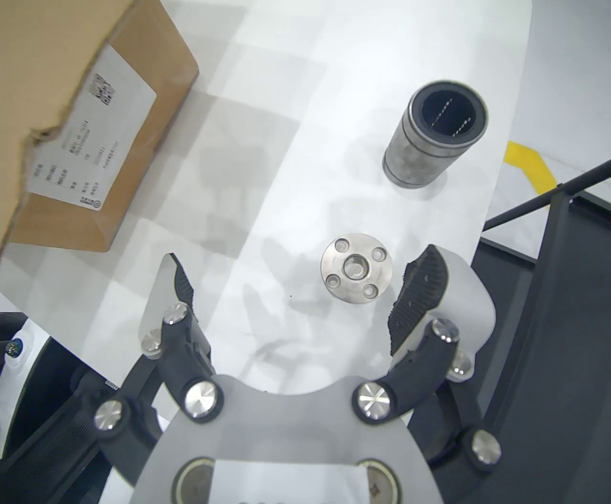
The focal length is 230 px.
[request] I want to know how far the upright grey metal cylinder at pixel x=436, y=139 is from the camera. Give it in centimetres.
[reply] approximately 14.1 cm
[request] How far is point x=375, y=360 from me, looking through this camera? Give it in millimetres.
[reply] approximately 191 mm
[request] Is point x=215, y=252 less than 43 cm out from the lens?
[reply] yes
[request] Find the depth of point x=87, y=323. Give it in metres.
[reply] approximately 0.227 m
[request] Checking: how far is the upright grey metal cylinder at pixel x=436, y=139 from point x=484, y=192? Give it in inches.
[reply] approximately 4.1 in
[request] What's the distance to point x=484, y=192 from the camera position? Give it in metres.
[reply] approximately 0.200 m
